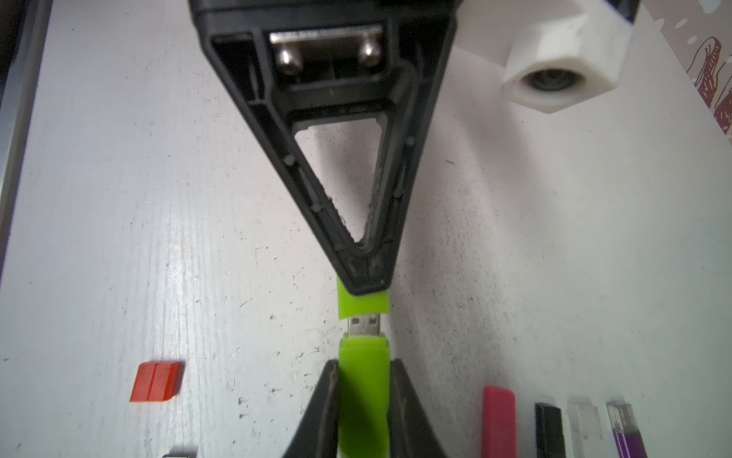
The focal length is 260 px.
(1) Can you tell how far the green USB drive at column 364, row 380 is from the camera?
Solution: 8.9 cm
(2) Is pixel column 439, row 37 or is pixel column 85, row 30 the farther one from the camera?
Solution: pixel column 85, row 30
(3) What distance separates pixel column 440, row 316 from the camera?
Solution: 18.0 cm
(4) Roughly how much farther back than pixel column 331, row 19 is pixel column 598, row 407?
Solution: 12.6 cm
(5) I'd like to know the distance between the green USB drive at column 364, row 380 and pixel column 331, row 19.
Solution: 10.0 cm
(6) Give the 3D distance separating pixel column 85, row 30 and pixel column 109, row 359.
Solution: 21.5 cm
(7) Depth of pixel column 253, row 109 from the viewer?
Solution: 6.6 cm
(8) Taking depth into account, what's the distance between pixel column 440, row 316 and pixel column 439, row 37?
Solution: 15.8 cm
